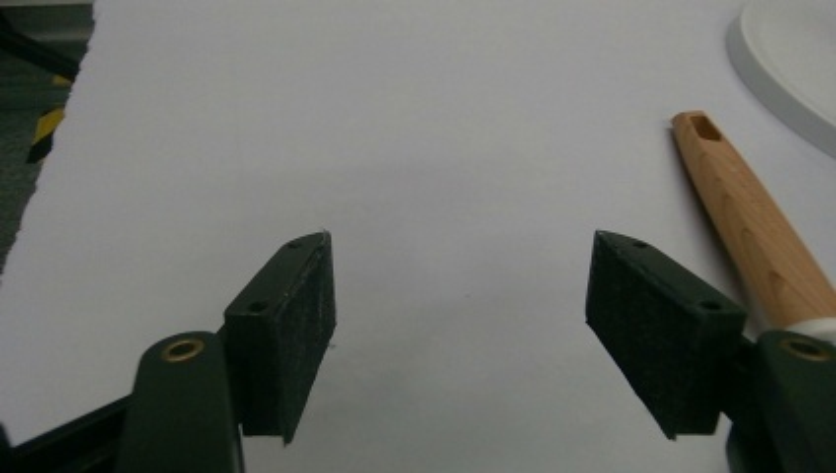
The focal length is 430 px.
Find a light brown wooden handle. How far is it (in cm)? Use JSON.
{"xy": [785, 278], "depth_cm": 13.6}
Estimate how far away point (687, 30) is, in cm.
27.5
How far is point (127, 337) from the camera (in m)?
0.131
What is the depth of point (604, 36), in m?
0.263
